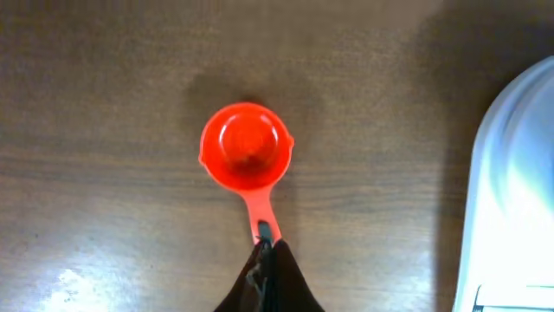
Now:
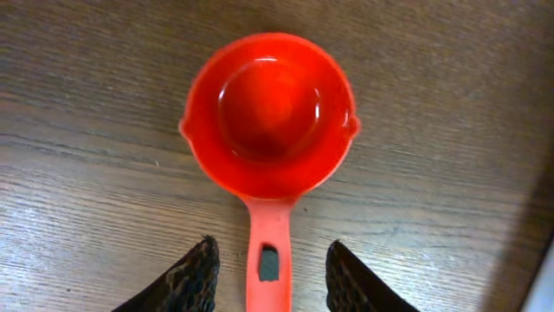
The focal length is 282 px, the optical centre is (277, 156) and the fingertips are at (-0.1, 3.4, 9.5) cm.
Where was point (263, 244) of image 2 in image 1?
[258, 220]
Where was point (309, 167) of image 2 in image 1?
[275, 169]
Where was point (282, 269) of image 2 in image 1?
[273, 235]
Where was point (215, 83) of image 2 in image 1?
[214, 133]
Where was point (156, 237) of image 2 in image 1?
[197, 226]
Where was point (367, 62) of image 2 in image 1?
[303, 99]
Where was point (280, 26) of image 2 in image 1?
[249, 90]
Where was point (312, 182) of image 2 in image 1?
[277, 176]
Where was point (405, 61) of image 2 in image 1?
[328, 93]
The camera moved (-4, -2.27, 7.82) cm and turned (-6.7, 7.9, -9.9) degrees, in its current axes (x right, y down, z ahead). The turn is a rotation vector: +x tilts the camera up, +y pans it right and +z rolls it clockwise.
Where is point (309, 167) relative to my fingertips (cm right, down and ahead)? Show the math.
Same point in image 1: (275, 169)
Lens distortion: small
Without the rotation = (275, 169) rotated by (6.7, -7.9, 9.9) degrees = (237, 132)
Parallax in x = 237 - 309 = -72 px
Pixels from centre = 237 - 277 = -40 px
Depth = (focal length × move right - pixels from centre × move ahead) / parallax = (282 × (-4) - (-40) × 7.82) / (-72) = (-1128 - (-312.8)) / (-72) = -815.2 / (-72) = 11.3 cm
Right of the camera = (x - centre x) × depth / focal length = (309 - 277) × 11.3 / 282 = 1.3 cm
Down from the camera = (y - centre y) × depth / focal length = (167 - 156) × 11.3 / 282 = 0.4 cm
Offset = (right, down, depth) - fingertips = (1.3, 0.4, 11.3) - (-0.1, 3.4, 9.5) = (1.4, -3.0, 1.8) cm
Would closing now pinch that exact spot? no
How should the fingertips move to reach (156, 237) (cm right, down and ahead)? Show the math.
Same point in image 1: (197, 226)
Lens distortion: small
Without the rotation = (197, 226) rotated by (6.7, -7.9, 9.9) degrees = (147, 176)
Parallax in y = 176 - 237 = -61 px
Pixels from centre = 176 - 156 = 20 px
Depth = (focal length × move down - pixels from centre × move ahead) / parallax = (282 × (-2.27) - 20 × 7.82) / (-61) = (-640.14 - 156.4) / (-61) = -796.54 / (-61) = 13.1 cm
Right of the camera = (x - centre x) × depth / focal length = (156 - 277) × 13.1 / 282 = -5.6 cm
Down from the camera = (y - centre y) × depth / focal length = (237 - 156) × 13.1 / 282 = 3.8 cm
Offset = (right, down, depth) - fingertips = (-5.6, 3.8, 13.1) - (-0.1, 3.4, 9.5) = (-5.5, 0.4, 3.6) cm
Would closing now pinch that exact spot? no
